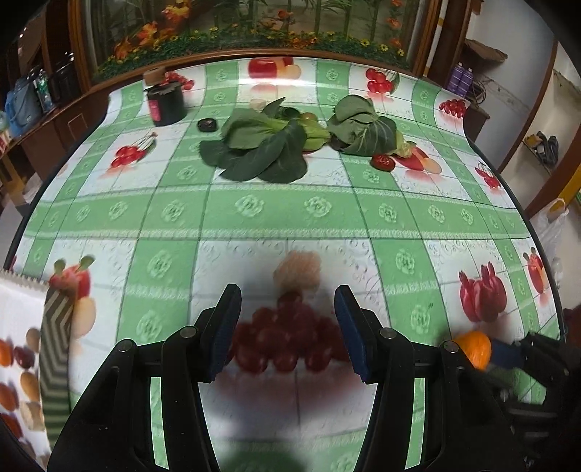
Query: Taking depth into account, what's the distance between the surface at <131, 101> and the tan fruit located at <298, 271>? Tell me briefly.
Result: Close to 46.2 centimetres.
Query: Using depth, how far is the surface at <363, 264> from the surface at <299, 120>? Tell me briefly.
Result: Estimated: 16.9 centimetres.
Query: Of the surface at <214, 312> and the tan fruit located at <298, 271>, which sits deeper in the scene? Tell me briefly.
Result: I think the tan fruit located at <298, 271>.
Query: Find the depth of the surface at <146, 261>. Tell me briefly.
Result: I'd say 14.9 centimetres.
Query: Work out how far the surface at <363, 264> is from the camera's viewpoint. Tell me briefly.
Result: Roughly 16.3 centimetres from the viewpoint.
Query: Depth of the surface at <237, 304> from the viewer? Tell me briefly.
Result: 10.9 centimetres, roughly.
